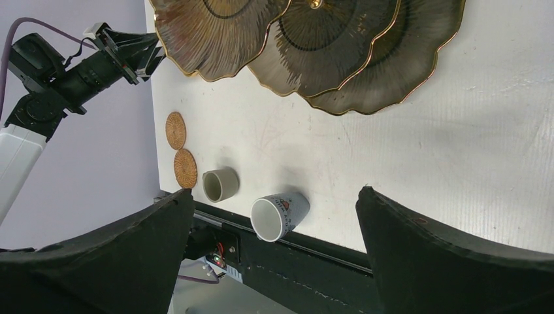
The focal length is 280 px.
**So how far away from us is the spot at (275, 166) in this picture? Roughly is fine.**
About 53 centimeters

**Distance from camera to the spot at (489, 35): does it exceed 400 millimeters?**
No

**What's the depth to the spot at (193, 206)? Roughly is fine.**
About 15 centimeters

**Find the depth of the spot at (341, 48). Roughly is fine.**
About 28 centimeters

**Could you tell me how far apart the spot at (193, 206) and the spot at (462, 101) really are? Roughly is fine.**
About 32 centimeters

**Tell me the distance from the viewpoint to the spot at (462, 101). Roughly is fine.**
About 32 centimeters

